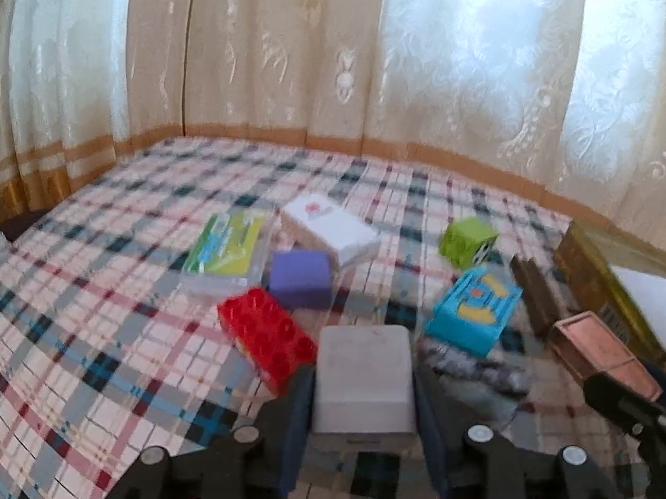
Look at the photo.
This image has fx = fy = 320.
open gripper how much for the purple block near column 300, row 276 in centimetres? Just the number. 3.9
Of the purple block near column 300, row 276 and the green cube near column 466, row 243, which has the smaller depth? purple block
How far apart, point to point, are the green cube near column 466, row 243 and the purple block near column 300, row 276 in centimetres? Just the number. 13.8
